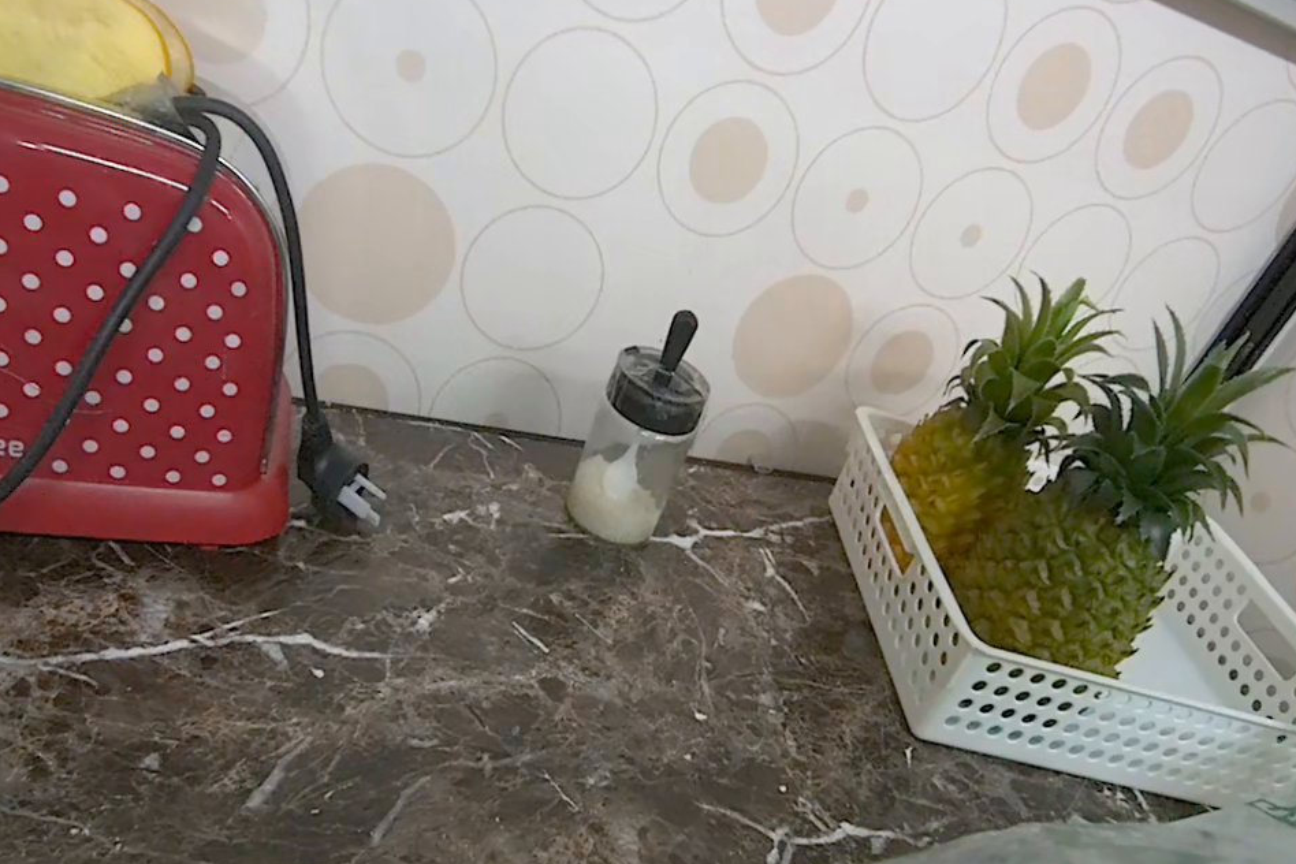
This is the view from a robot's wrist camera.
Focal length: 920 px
> Which of the shaker jar or the pineapple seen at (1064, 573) does not have the other one to its right, from the camera's view?
(A) the pineapple (B) the shaker jar
(A) the pineapple
> In the camera's view, should the gripper head right or left to get from the shaker jar to the pineapple?
(A) left (B) right
(B) right
> Suppose the picture is drawn on a screen starting at its bottom row. Which shows up first, the pineapple or the shaker jar?
(A) the pineapple (B) the shaker jar
(A) the pineapple
